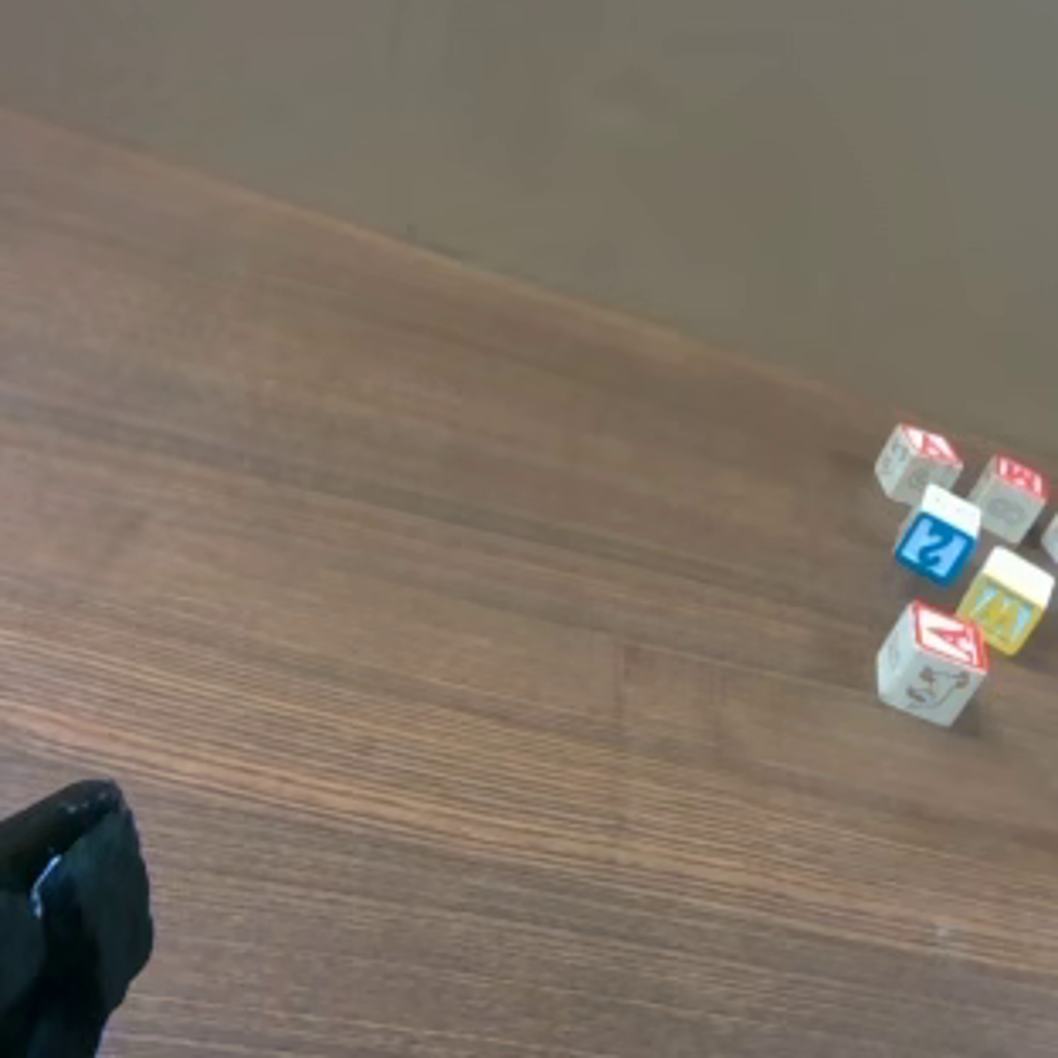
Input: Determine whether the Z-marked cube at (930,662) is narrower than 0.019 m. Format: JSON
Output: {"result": false}
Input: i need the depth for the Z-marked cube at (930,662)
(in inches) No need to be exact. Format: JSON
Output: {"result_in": 16}
